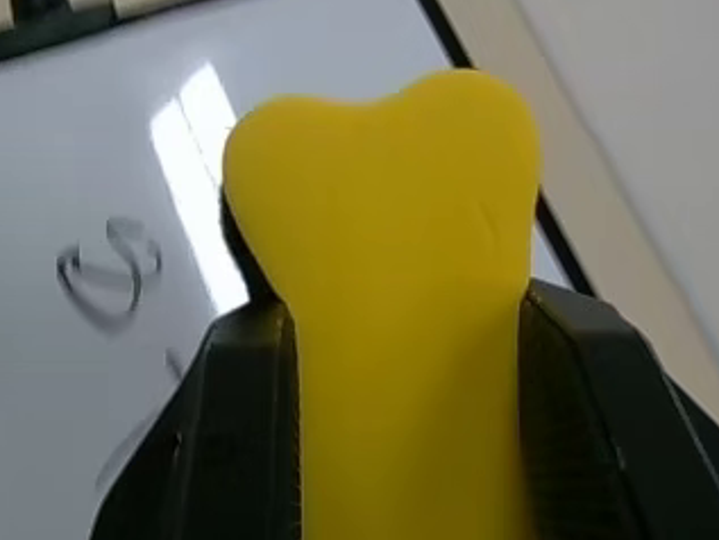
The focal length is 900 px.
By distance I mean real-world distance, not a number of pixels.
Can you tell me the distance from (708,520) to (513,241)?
4.1 cm

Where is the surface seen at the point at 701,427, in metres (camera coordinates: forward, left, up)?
(0.072, -0.027, -0.012)

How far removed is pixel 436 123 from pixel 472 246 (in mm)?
14

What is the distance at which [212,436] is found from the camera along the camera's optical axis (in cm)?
7.0

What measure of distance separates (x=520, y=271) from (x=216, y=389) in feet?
0.13

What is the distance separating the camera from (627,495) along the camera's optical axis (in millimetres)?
66

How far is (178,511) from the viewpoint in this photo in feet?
0.21

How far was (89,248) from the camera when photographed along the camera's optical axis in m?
0.19

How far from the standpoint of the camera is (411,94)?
0.10 m

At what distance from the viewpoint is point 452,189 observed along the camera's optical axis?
0.322 ft

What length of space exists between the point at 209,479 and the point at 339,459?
3.1 centimetres

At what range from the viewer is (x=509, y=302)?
0.10 m

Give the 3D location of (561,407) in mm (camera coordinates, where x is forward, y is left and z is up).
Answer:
(83, -18, -12)

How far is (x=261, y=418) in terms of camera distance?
0.07 meters

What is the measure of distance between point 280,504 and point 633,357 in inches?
1.36

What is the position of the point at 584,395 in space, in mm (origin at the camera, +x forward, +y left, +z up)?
(76, -19, -10)

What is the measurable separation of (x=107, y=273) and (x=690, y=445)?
0.14m

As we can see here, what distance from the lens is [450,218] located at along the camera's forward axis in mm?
98
